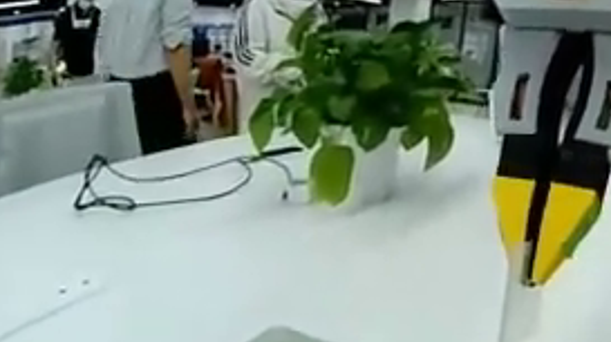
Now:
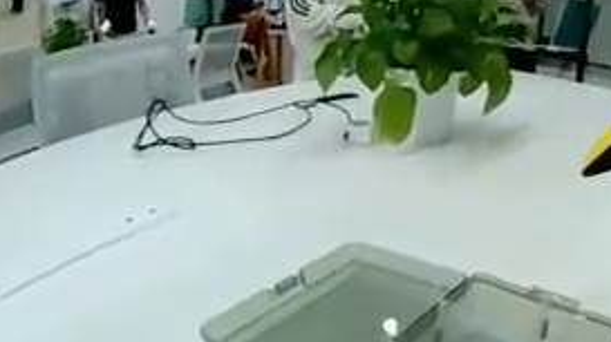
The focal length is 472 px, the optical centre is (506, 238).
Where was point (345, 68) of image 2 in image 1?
[280, 125]
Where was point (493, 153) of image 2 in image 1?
[435, 212]
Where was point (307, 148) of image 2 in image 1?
[245, 210]
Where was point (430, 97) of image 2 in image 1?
[368, 155]
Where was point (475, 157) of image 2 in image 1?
[416, 218]
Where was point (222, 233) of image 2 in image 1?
[152, 310]
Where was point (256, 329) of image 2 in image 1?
out of view
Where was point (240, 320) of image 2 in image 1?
out of view
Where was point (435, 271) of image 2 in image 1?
out of view
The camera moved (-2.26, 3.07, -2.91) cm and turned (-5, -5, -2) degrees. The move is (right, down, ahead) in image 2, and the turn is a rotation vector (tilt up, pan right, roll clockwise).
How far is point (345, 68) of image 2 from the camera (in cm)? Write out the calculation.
Same point in image 1: (280, 125)
Lens distortion: too large to triangulate
Depth: about 66.3 cm
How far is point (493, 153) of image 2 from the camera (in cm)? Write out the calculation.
Same point in image 1: (435, 212)
Lens distortion: small
Corrected for the turn = (435, 212) rotated by (5, 5, 2) degrees = (478, 169)
Shift in y = 169 - 153 = 16 px
Pixels from centre = 169 - 238 = -69 px
Depth = (focal length * move down - pixels from centre * move ahead) / shift = (472 * 3.07 - (-69) * (-2.91)) / 16 = (1449.04 - 200.79) / 16 = 1248.25 / 16 = 78.0 cm
